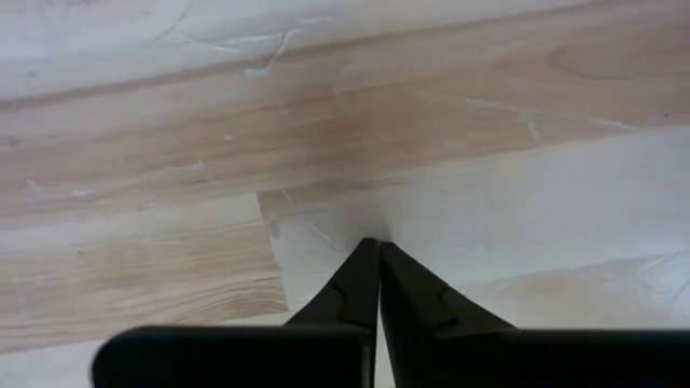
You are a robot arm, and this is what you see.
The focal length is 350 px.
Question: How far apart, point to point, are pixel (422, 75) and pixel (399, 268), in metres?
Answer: Looks like 0.047 m.

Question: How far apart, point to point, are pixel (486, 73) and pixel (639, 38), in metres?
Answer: Looks like 0.037 m.

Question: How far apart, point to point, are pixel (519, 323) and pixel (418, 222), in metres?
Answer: Looks like 0.055 m.

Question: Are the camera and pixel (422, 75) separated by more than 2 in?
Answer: Yes

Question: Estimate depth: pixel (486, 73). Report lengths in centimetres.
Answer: Roughly 8.5 cm from the viewpoint.

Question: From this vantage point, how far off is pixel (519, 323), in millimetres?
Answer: Maybe 117 mm.

